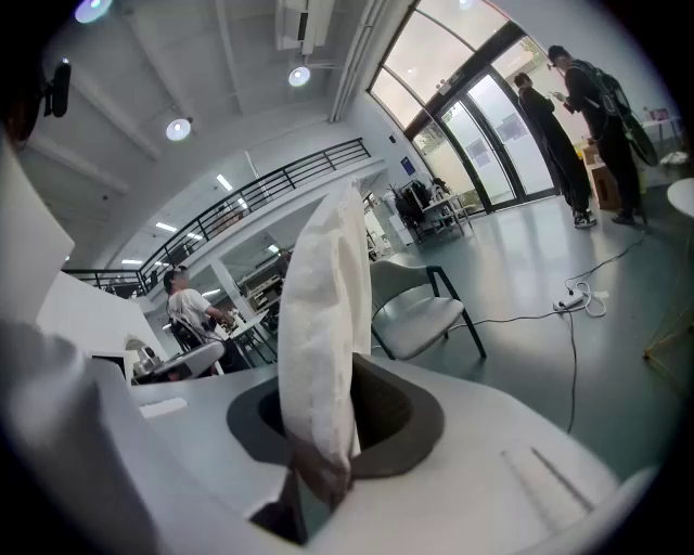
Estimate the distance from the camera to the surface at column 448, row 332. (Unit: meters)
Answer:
1.16 m
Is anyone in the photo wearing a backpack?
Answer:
Yes, a person standing at the right is wearing one.
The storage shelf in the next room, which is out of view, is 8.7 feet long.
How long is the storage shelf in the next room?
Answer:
8.7 feet
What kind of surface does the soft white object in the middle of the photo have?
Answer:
Wrinkled and creased
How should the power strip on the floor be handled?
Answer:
Keep it dry and move it gently so the plugged-in cords aren't pulled.
